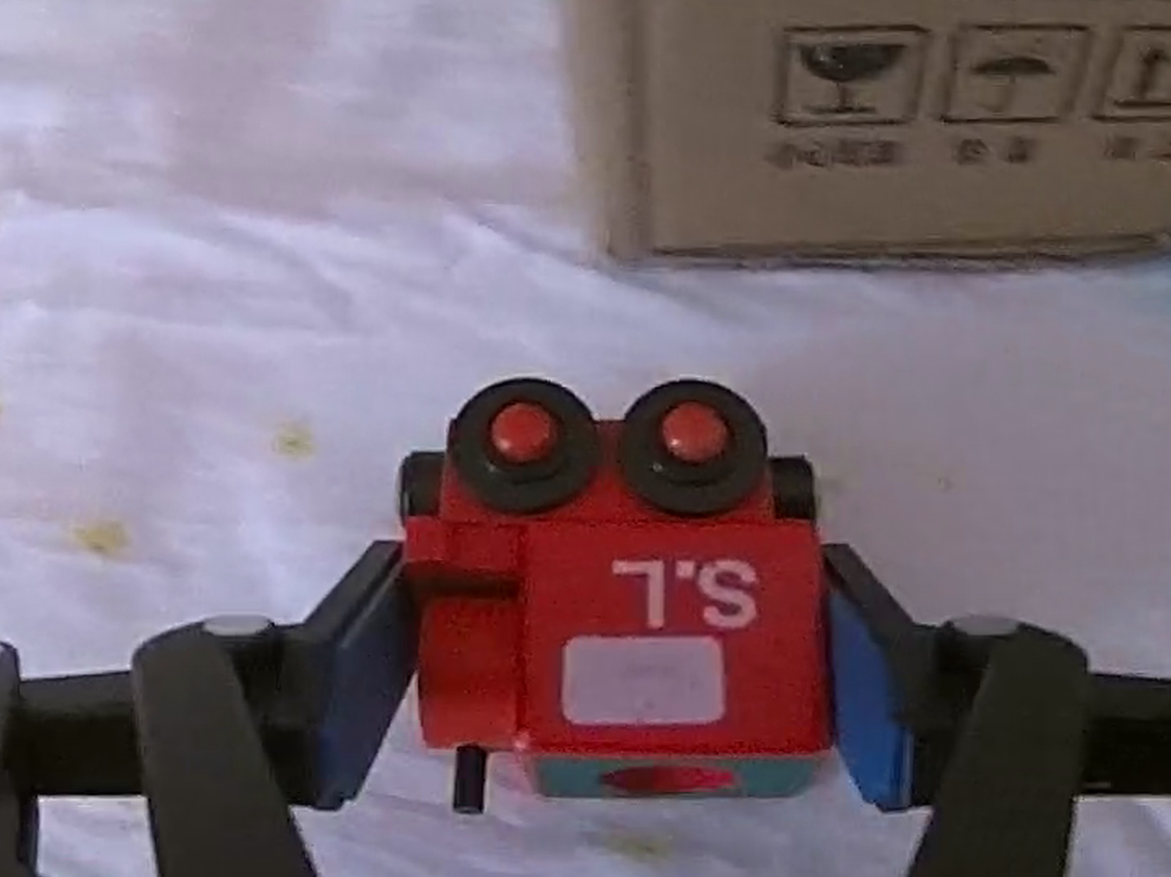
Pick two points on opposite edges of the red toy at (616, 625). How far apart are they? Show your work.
Physical size ≈ 4.4 cm
Endpoints: (606, 424), (625, 796)
Size in the image = √((625 - 606)² + (796 - 424)²) = 372 px
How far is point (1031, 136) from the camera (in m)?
0.172
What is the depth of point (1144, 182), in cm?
17.9
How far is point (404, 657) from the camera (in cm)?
12.9
